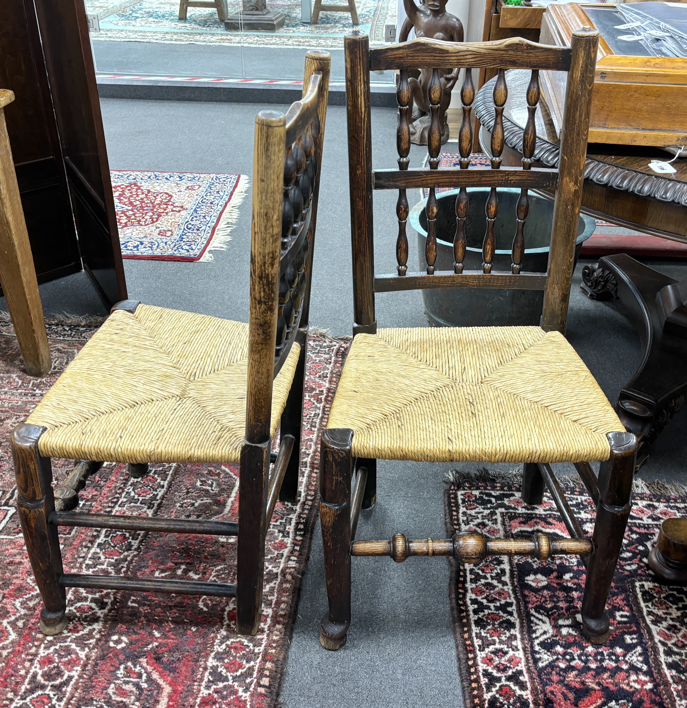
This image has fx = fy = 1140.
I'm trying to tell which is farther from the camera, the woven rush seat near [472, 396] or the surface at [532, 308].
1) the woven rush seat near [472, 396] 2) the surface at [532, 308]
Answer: 2
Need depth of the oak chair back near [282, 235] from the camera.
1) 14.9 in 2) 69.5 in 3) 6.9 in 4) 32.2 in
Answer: 2
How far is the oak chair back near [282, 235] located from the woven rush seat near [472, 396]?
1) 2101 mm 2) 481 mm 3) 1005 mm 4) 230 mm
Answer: 2
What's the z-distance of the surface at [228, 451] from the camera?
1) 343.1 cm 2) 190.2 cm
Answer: 2
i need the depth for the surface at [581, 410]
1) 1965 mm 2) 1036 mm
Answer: 1
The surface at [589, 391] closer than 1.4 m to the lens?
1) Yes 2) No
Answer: 2
